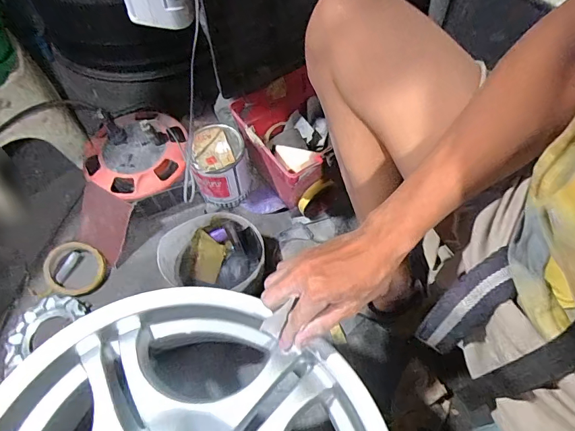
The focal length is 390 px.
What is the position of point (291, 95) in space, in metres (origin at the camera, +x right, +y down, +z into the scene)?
(0.008, -0.231, 0.750)

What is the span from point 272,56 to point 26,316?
2.024ft

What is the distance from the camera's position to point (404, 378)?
611mm

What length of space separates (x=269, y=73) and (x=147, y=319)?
486 mm

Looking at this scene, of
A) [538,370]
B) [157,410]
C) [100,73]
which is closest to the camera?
[538,370]

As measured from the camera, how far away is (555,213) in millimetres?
252

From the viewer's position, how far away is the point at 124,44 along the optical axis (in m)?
0.84

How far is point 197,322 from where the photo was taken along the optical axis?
0.51 meters

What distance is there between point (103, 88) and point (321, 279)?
2.463ft

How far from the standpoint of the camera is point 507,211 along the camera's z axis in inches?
14.48

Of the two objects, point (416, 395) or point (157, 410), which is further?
point (416, 395)

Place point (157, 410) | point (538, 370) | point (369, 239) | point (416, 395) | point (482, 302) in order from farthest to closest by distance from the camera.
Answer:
point (416, 395) → point (157, 410) → point (369, 239) → point (482, 302) → point (538, 370)

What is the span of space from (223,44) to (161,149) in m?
0.22

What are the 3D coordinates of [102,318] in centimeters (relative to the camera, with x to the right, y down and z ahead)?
(-22.0, 12.2, 46.4)

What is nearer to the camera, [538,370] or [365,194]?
[538,370]

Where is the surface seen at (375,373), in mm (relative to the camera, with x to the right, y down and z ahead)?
(139, 249, 615)

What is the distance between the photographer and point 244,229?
0.69m

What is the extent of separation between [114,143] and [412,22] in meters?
0.55

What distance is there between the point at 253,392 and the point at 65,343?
0.738 feet

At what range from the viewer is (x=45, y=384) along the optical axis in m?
0.45

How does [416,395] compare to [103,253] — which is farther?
[103,253]

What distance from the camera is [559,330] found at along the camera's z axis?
0.962ft

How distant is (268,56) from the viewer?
696 mm
